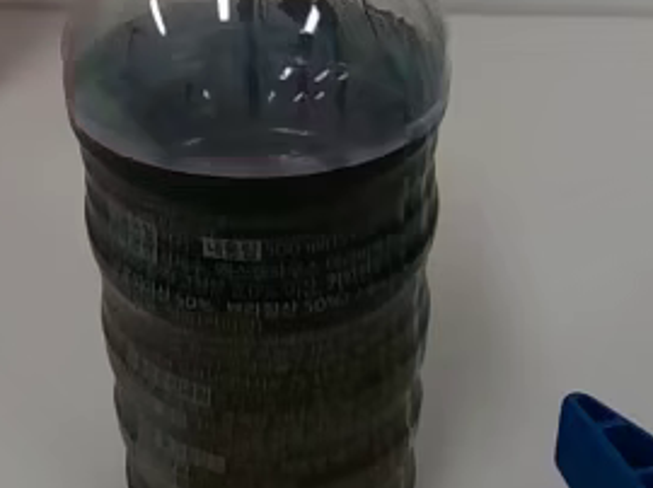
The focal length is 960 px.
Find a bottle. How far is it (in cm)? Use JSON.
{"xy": [257, 100], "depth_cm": 14.6}
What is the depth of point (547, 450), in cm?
24.4
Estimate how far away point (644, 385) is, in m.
0.261
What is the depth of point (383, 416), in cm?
18.6
